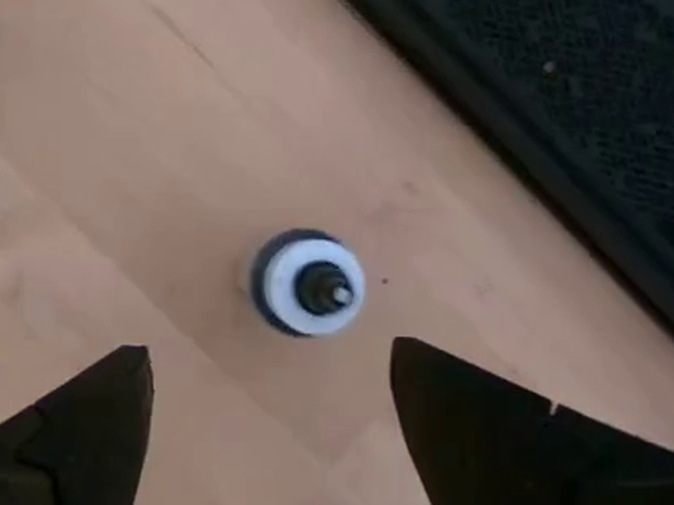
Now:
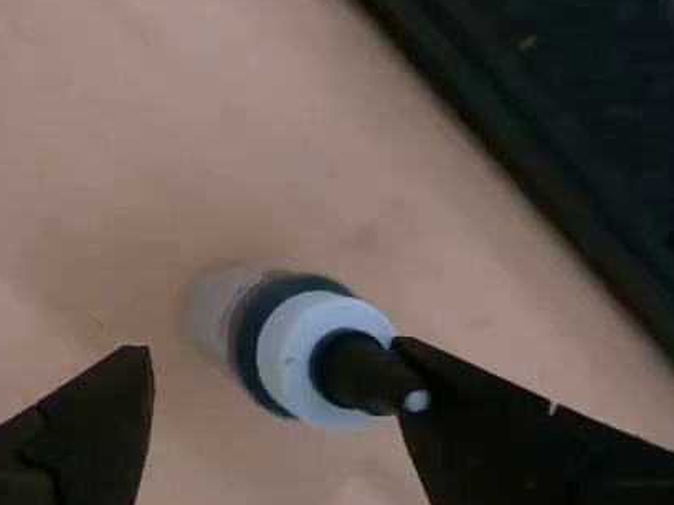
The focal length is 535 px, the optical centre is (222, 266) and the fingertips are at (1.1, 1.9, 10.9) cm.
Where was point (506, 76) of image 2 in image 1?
[505, 87]
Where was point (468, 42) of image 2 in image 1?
[466, 60]
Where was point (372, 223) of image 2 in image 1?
[389, 204]
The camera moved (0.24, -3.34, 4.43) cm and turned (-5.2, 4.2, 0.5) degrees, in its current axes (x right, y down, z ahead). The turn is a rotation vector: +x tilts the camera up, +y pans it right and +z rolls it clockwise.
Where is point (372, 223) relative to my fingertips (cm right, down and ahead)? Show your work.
In image 1: (389, 204)
Lens distortion: small
Corrected for the turn = (389, 204) rotated by (5.2, -4.2, -0.5) degrees = (348, 155)
Parallax in y = 155 - 223 = -68 px
Pixels from centre = 155 - 266 = -111 px
Depth = (focal length × move down - pixels from centre × move ahead) / parallax = (535 × (-3.34) - (-111) × 4.43) / (-68) = (-1786.9 - (-491.73)) / (-68) = -1295.17 / (-68) = 19.0 cm
Right of the camera = (x - centre x) × depth / focal length = (372 - 222) × 19.0 / 535 = 5.3 cm
Down from the camera = (y - centre y) × depth / focal length = (223 - 266) × 19.0 / 535 = -1.5 cm
Offset = (right, down, depth) - fingertips = (5.3, -1.5, 19.0) - (1.1, 1.9, 10.9) = (4.2, -3.4, 8.1) cm
Would closing now pinch that exact spot? no
